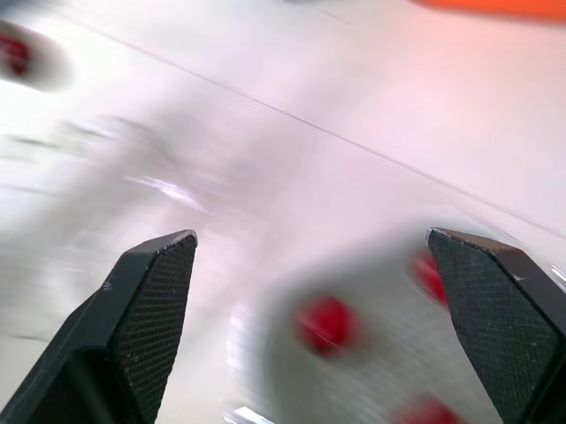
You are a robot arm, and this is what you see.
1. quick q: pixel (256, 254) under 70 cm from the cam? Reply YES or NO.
YES
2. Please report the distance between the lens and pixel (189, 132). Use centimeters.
36.7 cm
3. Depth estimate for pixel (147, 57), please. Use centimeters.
46.3 cm
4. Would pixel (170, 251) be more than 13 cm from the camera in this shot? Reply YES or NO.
NO
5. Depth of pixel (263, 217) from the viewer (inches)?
11.5 in
